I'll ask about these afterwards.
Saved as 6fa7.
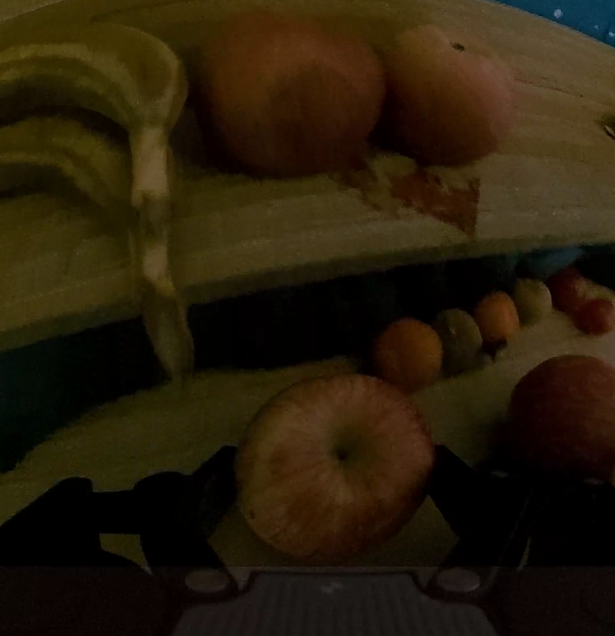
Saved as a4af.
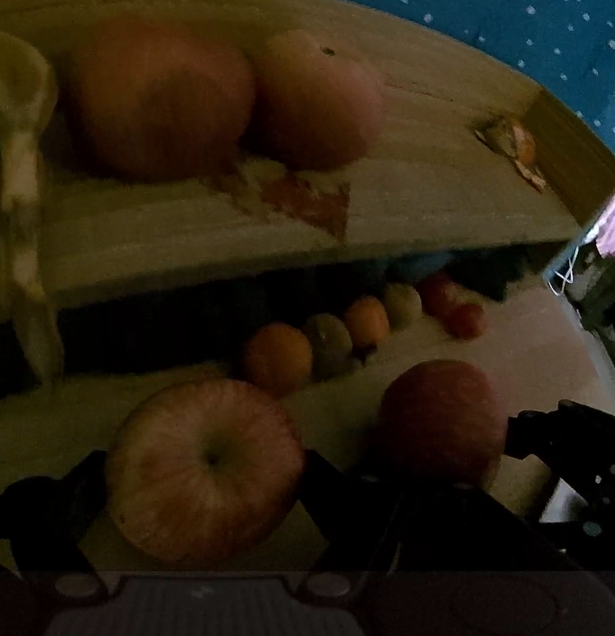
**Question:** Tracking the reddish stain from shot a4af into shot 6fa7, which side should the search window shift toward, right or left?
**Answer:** right

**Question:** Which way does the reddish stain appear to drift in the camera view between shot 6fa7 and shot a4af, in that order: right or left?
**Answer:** left

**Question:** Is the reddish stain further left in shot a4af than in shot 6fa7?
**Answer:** yes

